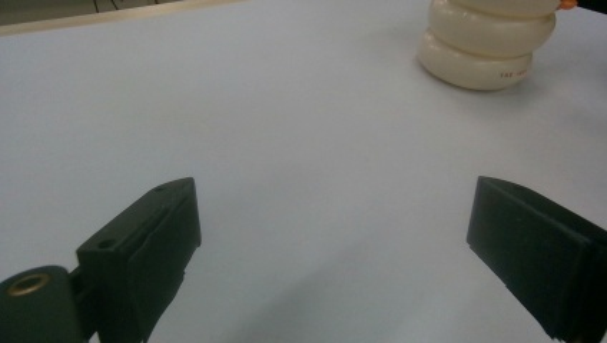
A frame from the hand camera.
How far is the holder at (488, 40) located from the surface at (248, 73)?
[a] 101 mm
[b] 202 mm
b
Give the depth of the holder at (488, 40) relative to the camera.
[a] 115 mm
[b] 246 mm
b
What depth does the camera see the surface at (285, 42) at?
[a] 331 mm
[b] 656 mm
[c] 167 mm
a
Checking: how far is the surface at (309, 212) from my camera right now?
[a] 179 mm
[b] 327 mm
a
